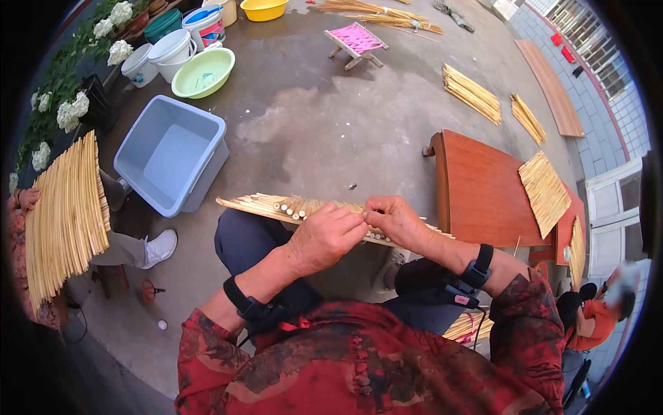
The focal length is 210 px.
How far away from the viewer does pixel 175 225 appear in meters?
0.71

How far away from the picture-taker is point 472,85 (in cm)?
102.2

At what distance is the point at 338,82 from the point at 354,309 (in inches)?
38.54

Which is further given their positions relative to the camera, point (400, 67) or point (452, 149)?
point (400, 67)

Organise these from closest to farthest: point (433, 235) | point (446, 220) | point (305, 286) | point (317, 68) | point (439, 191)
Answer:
point (433, 235)
point (305, 286)
point (446, 220)
point (439, 191)
point (317, 68)

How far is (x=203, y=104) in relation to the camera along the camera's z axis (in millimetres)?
831

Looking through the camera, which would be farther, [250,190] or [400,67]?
[400,67]

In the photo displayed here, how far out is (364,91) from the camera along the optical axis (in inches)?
36.82

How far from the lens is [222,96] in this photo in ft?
2.79

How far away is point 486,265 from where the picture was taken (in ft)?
0.72

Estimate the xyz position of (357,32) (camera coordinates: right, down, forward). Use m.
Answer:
(0.136, -0.914, 0.840)

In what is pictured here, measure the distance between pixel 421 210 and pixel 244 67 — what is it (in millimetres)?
1143

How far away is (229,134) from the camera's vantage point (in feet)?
2.67

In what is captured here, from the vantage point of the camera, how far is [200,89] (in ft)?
2.66

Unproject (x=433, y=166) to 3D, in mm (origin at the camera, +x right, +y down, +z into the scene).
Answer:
(477, -185, 912)

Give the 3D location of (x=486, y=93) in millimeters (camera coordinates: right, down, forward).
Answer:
(1061, -772, 1022)

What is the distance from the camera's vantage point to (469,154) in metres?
0.73

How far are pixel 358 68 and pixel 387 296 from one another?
1106 mm

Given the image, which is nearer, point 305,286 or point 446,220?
point 305,286

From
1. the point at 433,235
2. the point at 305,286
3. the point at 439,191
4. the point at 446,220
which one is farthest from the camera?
the point at 439,191

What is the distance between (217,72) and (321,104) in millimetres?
613

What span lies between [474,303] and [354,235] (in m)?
0.22

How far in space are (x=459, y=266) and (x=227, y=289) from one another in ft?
1.06
